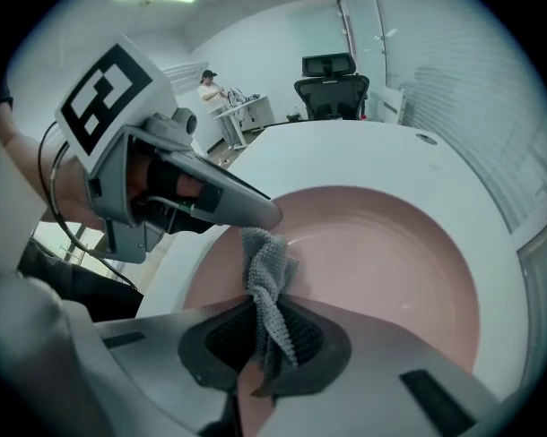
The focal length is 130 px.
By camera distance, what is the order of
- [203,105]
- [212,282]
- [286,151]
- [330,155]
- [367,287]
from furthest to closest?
[203,105] > [286,151] > [330,155] > [212,282] > [367,287]

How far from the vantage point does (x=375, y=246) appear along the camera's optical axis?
0.361 ft

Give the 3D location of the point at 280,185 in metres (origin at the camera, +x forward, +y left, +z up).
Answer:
(0.215, -0.011, 0.053)

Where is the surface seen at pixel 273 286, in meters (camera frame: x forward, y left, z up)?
(0.098, 0.000, -0.053)

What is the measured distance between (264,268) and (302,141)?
1.024ft

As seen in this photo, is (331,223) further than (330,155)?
No

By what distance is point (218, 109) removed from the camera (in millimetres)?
1990

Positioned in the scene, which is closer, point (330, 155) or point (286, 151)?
point (330, 155)

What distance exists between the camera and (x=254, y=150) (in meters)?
0.34

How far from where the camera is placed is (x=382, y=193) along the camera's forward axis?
0.10 metres

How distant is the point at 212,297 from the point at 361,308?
13.7cm

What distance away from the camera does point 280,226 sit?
13.9 centimetres

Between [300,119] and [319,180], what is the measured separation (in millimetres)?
2977

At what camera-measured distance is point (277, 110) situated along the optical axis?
235.7 cm

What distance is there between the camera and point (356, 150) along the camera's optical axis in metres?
0.23

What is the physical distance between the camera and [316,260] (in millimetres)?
121

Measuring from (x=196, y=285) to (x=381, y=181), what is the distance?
0.27 m

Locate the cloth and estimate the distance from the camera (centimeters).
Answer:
[272,270], 10.4 centimeters
